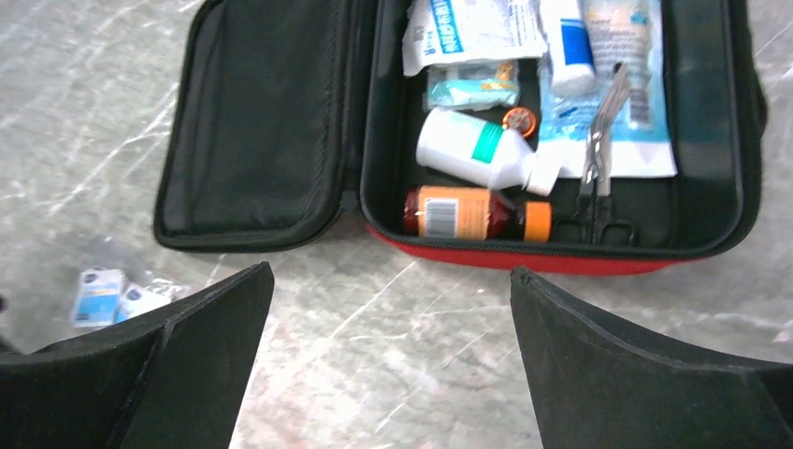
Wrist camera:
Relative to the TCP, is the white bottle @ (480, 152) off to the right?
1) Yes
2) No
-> 1
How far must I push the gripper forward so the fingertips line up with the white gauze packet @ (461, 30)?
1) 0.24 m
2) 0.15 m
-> 1
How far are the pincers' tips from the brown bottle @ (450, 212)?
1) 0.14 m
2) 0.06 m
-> 1
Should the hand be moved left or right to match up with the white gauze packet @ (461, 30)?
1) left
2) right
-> 2
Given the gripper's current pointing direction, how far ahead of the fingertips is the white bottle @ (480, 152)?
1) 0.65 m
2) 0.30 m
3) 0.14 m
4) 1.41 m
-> 3
